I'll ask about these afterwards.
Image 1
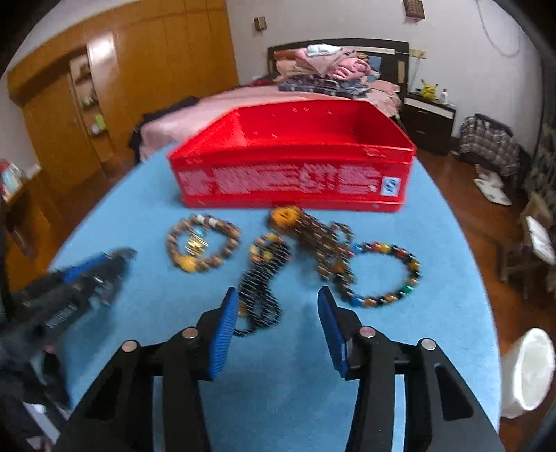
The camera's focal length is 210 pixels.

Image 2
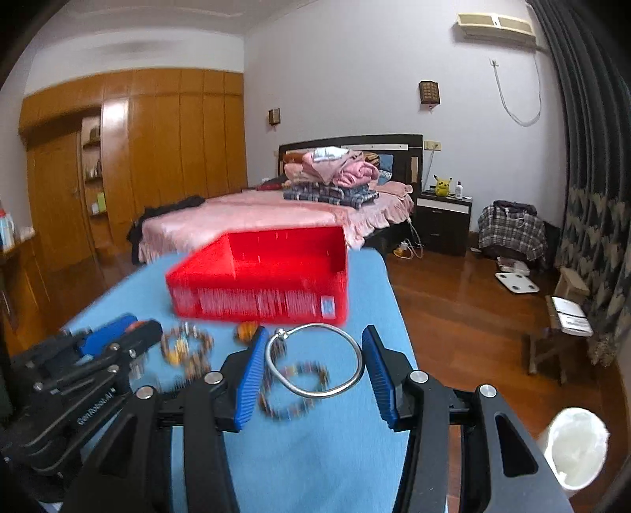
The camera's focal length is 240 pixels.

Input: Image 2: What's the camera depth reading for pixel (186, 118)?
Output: 255.5 centimetres
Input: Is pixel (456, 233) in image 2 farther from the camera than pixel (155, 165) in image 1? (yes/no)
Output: Yes
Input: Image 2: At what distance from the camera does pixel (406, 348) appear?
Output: 24.3 centimetres
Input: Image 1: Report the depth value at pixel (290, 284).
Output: 15.0 centimetres
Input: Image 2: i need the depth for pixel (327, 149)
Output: 139.4 centimetres
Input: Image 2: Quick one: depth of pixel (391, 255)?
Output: 185.1 centimetres
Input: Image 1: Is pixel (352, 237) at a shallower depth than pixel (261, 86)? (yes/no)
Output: Yes
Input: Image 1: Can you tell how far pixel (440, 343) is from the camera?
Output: 9.7 centimetres
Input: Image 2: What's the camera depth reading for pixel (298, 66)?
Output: 236.6 centimetres
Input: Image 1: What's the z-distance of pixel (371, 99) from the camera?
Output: 119.7 centimetres
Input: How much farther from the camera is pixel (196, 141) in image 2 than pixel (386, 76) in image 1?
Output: 135.6 centimetres
